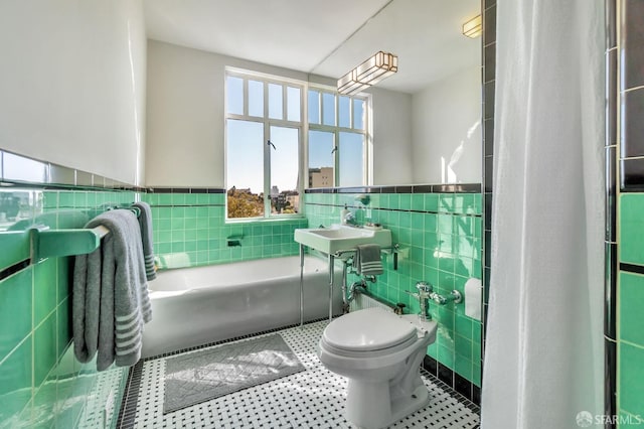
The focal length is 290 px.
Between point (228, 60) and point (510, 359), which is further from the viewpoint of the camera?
point (228, 60)

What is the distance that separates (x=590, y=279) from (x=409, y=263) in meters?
1.47

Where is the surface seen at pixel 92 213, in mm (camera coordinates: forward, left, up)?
(922, 743, 2)

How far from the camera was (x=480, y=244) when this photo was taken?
1573 millimetres

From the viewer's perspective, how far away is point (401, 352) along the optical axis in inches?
58.2

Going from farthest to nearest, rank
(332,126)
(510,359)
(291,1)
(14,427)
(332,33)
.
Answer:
(332,126), (332,33), (291,1), (510,359), (14,427)

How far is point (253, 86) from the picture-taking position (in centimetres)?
337

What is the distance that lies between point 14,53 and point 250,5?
7.52 feet

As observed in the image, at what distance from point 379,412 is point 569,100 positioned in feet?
5.12

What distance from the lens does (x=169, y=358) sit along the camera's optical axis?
2125 millimetres

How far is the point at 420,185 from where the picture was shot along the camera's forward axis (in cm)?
196

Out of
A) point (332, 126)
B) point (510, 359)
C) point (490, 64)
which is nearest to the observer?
point (510, 359)

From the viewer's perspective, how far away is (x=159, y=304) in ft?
6.94

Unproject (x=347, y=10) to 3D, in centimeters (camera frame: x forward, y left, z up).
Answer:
(241, -22, 172)

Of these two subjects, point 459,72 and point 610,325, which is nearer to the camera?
point 610,325

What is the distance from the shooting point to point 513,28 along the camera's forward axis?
32.4 inches

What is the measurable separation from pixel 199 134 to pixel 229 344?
2.10 meters

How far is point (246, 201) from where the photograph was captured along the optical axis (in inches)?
132

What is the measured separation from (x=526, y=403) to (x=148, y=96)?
11.2 ft

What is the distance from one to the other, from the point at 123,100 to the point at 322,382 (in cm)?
207

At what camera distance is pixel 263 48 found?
296 centimetres

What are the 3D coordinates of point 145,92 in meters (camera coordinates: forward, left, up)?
(2.72, 1.68, 1.16)

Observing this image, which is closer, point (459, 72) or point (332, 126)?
point (459, 72)
